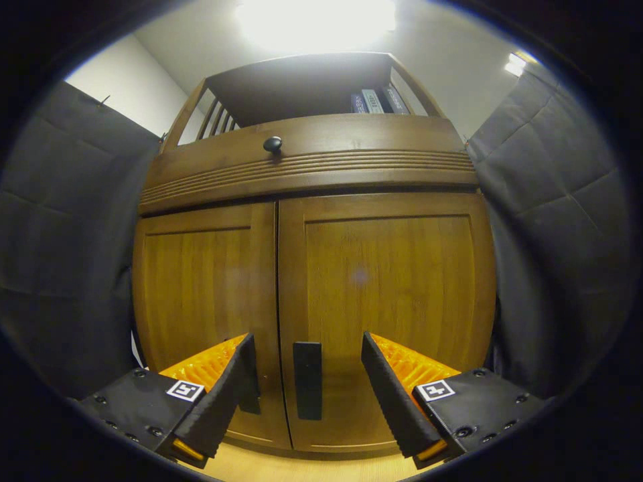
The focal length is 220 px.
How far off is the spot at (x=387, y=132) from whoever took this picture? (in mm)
That's 242 millimeters.

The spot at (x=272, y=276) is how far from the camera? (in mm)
About 242 millimeters.

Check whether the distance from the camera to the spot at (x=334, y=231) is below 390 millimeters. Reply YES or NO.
YES

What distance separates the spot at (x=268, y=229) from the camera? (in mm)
Around 251 millimeters.

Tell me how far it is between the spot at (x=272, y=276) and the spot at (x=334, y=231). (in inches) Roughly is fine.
I'd say 4 inches.

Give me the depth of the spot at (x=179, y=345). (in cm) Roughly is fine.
Depth: 24 centimeters.

